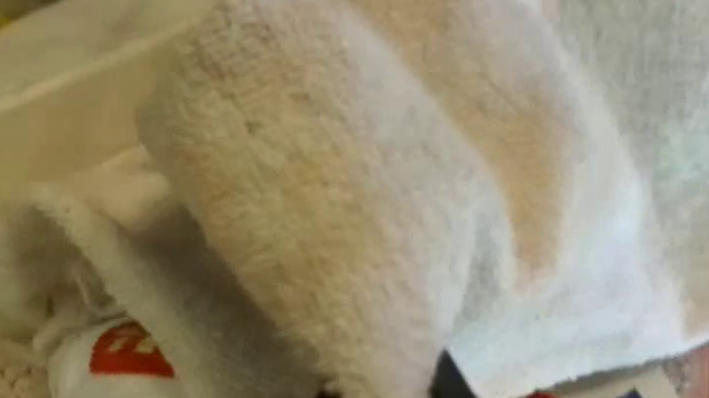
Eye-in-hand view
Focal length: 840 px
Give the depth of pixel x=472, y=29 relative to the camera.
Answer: That's 17.2 centimetres.
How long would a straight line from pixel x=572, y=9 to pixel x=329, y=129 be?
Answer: Just about 5.9 centimetres.
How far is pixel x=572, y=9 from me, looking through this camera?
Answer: About 17.7 centimetres.
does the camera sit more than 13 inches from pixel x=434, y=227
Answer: No
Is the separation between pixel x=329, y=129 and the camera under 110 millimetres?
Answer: No
